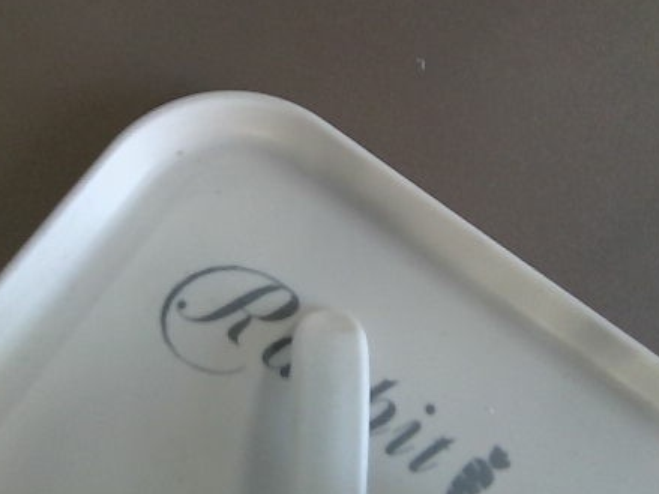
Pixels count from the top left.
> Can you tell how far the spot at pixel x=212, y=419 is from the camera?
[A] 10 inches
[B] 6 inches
B
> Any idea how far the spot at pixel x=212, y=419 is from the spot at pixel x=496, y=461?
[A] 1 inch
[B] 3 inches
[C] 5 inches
B
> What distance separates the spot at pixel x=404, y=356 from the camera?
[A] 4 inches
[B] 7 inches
B
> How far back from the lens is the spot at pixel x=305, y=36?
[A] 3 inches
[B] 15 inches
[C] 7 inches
C
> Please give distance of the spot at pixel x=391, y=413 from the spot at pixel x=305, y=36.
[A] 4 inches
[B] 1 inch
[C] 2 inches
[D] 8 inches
A
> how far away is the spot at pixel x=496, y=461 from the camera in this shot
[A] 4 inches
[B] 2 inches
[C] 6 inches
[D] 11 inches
C
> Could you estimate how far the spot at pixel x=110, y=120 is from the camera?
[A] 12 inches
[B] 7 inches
B
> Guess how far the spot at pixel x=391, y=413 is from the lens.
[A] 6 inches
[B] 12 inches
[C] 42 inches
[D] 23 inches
A
